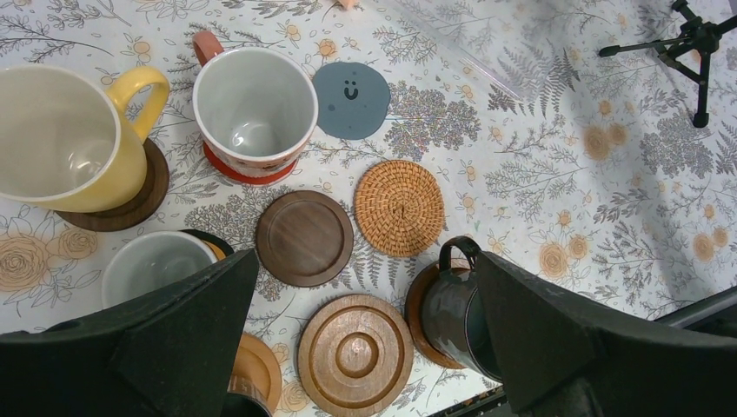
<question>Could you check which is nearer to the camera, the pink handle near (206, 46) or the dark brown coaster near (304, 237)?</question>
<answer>The pink handle</answer>
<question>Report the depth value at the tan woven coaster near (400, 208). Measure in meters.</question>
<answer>0.378 metres</answer>
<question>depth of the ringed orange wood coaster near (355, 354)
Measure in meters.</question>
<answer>0.346 metres</answer>
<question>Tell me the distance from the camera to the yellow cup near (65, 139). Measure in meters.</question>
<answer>0.284 metres</answer>
